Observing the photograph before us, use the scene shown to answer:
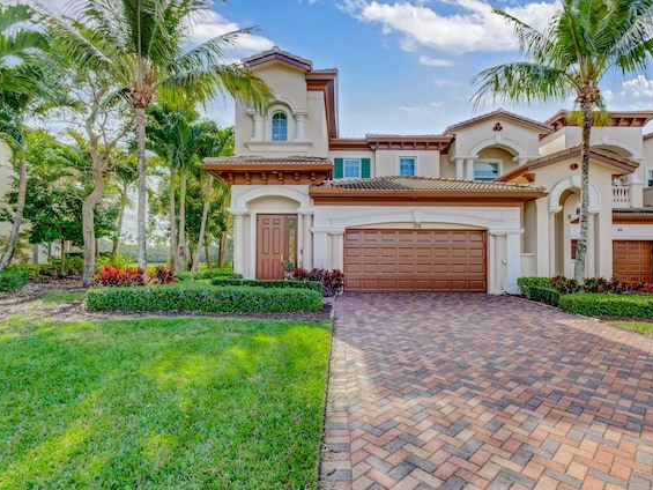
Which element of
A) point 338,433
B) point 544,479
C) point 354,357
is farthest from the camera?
point 354,357

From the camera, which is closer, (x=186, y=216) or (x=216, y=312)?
(x=216, y=312)

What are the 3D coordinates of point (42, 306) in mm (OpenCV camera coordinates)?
(-7513, 1644, 9163)

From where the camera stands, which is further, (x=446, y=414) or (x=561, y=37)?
(x=561, y=37)

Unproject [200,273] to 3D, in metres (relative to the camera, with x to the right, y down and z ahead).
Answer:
(-5.31, 1.21, 14.30)

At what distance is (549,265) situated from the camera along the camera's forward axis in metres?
12.1

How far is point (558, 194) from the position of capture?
12.3 metres

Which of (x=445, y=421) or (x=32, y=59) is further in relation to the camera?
(x=32, y=59)

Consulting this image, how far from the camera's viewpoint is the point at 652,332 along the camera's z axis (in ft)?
21.5

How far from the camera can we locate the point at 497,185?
12.3 m

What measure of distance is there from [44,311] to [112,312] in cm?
170

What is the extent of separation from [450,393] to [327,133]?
1433 centimetres

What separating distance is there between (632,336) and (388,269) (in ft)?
23.0

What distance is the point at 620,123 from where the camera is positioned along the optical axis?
54.3 feet

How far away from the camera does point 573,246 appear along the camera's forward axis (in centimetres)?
1394

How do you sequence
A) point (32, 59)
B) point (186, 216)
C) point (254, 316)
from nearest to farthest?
1. point (254, 316)
2. point (32, 59)
3. point (186, 216)

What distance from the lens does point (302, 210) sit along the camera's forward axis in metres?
12.6

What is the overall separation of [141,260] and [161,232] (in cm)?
1811

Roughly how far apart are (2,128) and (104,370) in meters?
11.9

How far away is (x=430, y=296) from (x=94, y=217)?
51.3ft

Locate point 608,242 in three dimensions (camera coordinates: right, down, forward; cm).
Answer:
(1102, -11, 1229)

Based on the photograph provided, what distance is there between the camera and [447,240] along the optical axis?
12.1 meters

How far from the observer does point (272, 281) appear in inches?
418
